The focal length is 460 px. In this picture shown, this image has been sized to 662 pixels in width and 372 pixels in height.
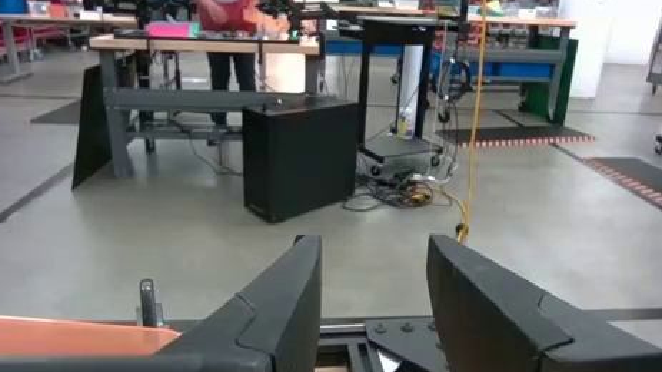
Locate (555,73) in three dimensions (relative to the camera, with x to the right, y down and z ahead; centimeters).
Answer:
(209.4, -104.7, 424.9)

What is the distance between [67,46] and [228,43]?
569.6 centimetres

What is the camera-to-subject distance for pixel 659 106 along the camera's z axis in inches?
199.22

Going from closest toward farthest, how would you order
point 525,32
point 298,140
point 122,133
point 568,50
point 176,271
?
point 176,271
point 298,140
point 122,133
point 568,50
point 525,32

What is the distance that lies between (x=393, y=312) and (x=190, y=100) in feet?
5.332

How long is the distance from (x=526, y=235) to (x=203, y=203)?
170.2 centimetres

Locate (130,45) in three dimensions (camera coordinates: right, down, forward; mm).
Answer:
(-1055, -744, 2450)

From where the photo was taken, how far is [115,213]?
93.40 inches

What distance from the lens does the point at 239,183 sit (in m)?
2.805

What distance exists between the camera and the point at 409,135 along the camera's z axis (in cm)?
344.7

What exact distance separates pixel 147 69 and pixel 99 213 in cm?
112.4

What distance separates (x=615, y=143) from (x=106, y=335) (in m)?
4.359

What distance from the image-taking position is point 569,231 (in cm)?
238.5

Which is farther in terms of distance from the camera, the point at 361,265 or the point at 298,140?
the point at 298,140

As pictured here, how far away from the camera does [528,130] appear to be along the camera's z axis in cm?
411.4

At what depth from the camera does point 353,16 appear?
2932 millimetres

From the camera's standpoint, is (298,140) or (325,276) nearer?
(325,276)

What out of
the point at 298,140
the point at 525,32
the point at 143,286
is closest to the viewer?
the point at 143,286

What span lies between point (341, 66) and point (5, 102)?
10.321ft

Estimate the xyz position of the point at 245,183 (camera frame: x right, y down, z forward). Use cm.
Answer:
(-44.3, -1.2, 242.1)

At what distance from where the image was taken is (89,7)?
17.838ft

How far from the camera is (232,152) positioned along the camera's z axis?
329.8 cm

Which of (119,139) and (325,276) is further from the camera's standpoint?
(119,139)
